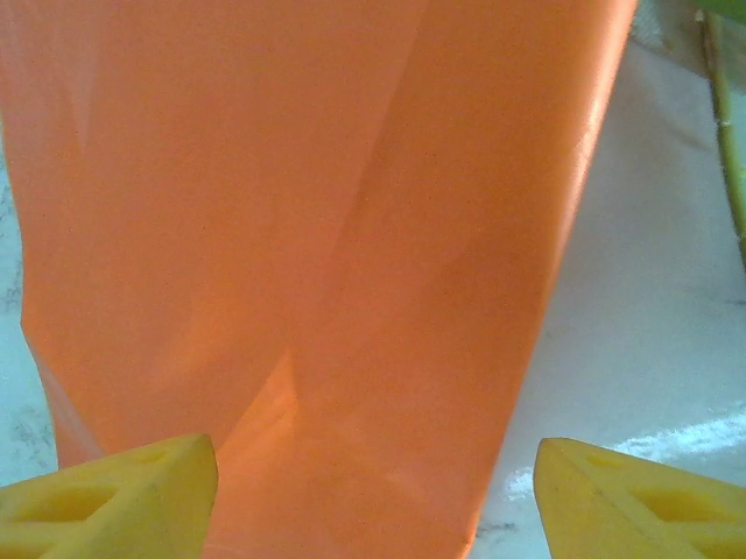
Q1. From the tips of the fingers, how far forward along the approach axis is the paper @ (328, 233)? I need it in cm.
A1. 8.0 cm in the pointing direction.

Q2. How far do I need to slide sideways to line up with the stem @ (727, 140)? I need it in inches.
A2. It comes to 3.0 in to the right.

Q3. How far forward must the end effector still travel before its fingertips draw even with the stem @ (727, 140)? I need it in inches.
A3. 1.3 in more.

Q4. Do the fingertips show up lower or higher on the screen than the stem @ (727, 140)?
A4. In the camera image, the fingertips appear lower than the stem @ (727, 140).

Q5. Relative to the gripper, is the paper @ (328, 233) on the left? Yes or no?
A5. yes

